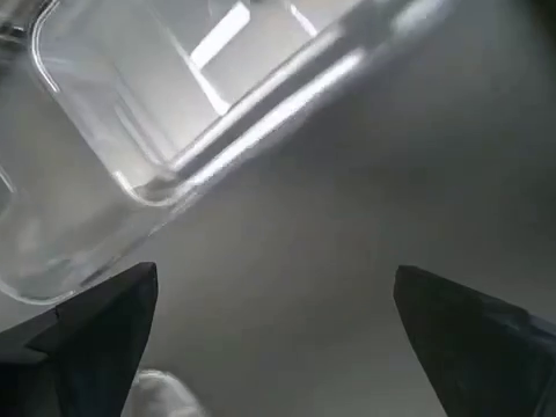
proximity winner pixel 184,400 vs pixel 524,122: pixel 524,122
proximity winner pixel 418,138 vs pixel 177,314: pixel 418,138
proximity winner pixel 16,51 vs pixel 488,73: pixel 488,73
